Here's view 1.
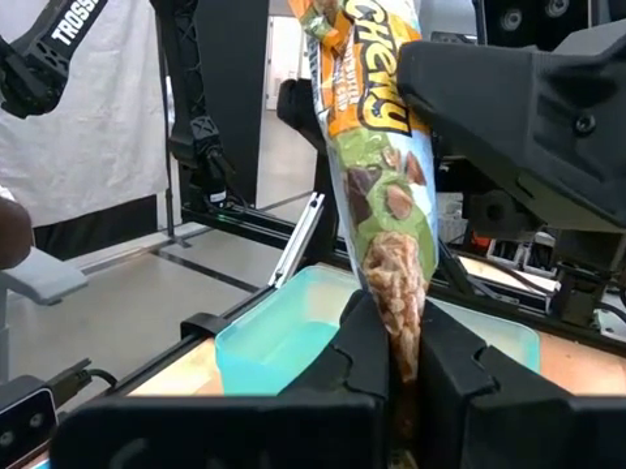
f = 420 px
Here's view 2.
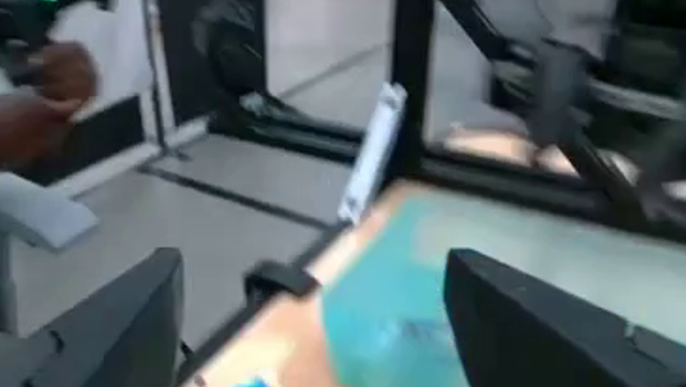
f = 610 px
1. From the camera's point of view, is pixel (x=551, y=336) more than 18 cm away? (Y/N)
N
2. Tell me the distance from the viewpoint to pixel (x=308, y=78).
About 355.3 cm.
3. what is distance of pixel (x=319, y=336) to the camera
The camera is 46.7 cm from pixel (x=319, y=336).
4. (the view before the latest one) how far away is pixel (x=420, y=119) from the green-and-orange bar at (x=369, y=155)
Around 1.8 cm, point to point.
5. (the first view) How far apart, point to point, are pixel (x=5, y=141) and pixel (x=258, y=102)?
Close to 164.0 cm.
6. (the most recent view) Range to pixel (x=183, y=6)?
Its depth is about 272.8 cm.
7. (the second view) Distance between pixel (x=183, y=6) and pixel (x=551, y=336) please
I get 289.4 cm.
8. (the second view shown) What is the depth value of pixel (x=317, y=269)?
About 54.4 cm.
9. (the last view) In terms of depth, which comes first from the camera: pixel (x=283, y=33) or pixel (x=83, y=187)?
That's pixel (x=83, y=187).
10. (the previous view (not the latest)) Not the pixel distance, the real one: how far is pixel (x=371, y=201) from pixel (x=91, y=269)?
About 248.5 cm.
